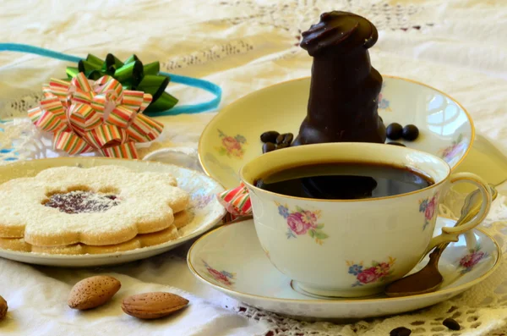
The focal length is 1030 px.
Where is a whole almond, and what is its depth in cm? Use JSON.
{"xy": [153, 305], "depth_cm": 43.7}
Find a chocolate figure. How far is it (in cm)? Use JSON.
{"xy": [341, 82], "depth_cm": 54.9}
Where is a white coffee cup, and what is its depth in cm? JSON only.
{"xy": [351, 224], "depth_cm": 41.8}
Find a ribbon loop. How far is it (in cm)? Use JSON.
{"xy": [95, 115], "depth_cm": 64.6}
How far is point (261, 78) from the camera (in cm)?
85.6
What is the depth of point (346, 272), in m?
0.427
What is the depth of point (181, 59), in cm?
89.3
